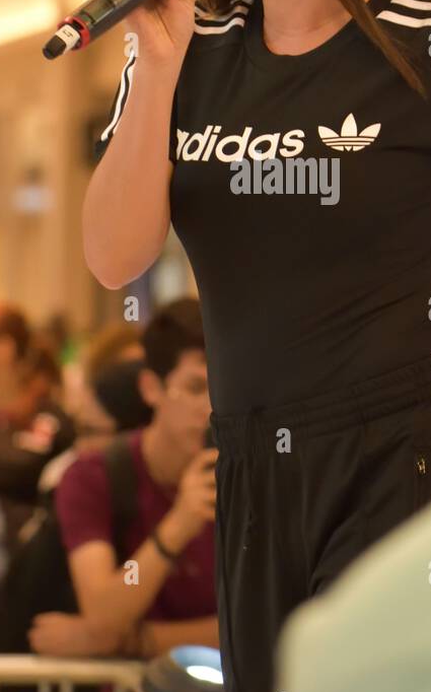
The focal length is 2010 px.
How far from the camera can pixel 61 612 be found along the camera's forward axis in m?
3.55

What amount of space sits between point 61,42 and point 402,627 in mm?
985

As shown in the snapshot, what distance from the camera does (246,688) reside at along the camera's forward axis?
64.9 inches

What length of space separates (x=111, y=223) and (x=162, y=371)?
6.21ft

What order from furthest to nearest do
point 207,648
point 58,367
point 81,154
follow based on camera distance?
1. point 81,154
2. point 58,367
3. point 207,648

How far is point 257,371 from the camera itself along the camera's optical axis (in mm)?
1628

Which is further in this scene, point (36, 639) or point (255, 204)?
point (36, 639)

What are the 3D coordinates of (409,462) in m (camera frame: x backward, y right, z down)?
(-1.59, 0.15, 0.09)

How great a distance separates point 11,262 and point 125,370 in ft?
39.1

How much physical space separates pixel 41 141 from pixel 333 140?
47.9 ft

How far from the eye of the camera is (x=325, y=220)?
5.30ft

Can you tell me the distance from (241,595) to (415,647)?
3.63 feet

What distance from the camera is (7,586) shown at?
365 centimetres

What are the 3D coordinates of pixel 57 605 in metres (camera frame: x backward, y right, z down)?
(-3.56, -0.28, 0.45)

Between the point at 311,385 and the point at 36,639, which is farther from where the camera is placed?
the point at 36,639

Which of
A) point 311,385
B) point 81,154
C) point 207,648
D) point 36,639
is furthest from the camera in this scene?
point 81,154

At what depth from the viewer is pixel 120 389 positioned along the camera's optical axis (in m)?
4.04

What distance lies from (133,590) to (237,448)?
1664 millimetres

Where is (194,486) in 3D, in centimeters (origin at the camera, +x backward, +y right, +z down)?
(-322, -3, 22)

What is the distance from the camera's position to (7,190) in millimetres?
16318

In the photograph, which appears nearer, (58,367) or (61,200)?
(58,367)

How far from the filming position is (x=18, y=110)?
629 inches

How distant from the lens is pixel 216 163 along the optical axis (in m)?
1.66
